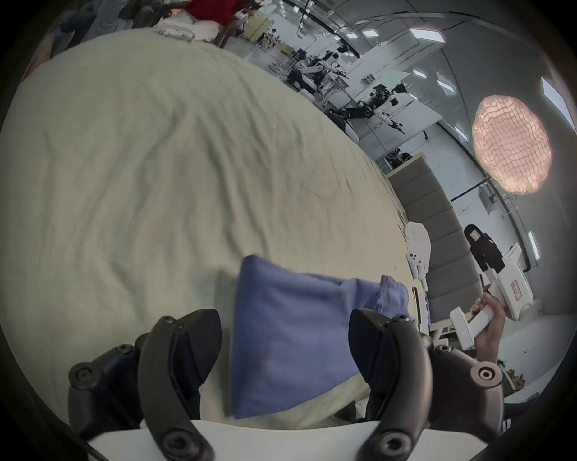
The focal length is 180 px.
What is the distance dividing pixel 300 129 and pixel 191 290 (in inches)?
19.18

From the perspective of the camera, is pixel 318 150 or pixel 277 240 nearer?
pixel 277 240

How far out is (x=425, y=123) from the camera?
1907 mm

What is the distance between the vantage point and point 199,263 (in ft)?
0.473

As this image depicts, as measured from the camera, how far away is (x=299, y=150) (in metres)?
0.379

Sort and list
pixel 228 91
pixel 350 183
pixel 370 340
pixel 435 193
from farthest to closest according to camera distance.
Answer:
pixel 435 193 → pixel 350 183 → pixel 228 91 → pixel 370 340

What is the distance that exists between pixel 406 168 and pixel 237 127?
1.370 metres

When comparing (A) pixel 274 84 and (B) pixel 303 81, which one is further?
(B) pixel 303 81

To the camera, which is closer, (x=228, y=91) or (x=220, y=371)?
(x=220, y=371)

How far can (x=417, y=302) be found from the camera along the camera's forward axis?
0.582 m

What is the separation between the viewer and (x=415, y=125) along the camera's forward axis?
6.801 ft

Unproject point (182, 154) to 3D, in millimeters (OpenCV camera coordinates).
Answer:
(-129, -93, 176)

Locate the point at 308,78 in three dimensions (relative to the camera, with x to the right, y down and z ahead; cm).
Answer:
(44.0, -325.7, 283.9)

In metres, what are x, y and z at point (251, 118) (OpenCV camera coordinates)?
(-0.075, -0.231, 0.312)

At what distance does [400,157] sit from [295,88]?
9.428ft

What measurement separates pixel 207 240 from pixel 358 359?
6.24 inches

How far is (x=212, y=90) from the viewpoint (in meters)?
0.273

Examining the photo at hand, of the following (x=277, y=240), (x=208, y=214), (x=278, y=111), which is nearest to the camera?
(x=208, y=214)

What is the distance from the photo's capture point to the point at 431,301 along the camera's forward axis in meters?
0.753

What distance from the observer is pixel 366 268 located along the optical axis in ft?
1.163

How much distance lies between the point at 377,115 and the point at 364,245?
2.649 m

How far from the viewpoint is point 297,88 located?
2.903 meters

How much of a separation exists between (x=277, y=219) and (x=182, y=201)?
12.2 cm
